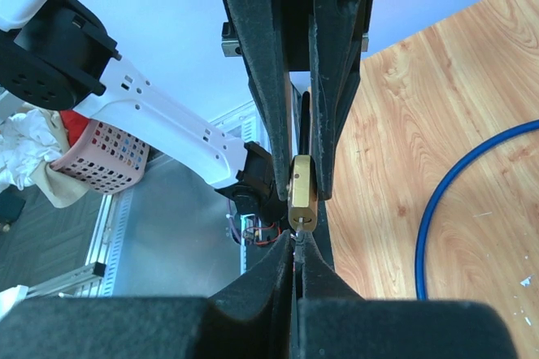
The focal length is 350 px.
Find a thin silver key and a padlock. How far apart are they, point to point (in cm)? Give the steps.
Thin silver key: pixel (299, 235), depth ~ 13.5 cm
Padlock: pixel (302, 194), depth ~ 14.5 cm
Difference across the image ~ 1.6 cm
Depth difference = 14.5 - 13.5 = 1.0 cm
Straight-line distance = sqrt(difference across the image**2 + depth difference**2) = sqrt(1.6**2 + 1.0**2) = 1.9 cm
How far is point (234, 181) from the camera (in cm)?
46.9
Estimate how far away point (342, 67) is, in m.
0.14
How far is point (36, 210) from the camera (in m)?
3.21
